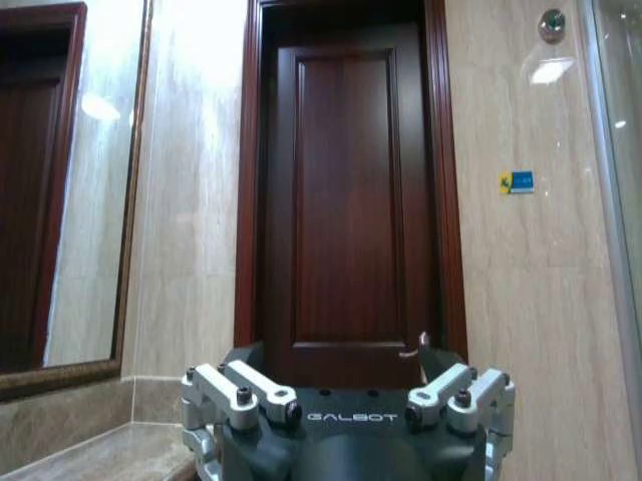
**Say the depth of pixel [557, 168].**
Estimated at 117.3 cm.

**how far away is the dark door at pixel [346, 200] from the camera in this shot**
That's 132.4 cm.

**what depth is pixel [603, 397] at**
Close to 105.4 cm.

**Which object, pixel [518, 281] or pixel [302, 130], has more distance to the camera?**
Pixel [302, 130] is further away.

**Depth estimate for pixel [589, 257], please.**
Estimated at 112.1 cm.

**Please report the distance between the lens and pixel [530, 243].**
About 114.4 cm.

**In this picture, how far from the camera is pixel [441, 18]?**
It's about 128.3 cm away.

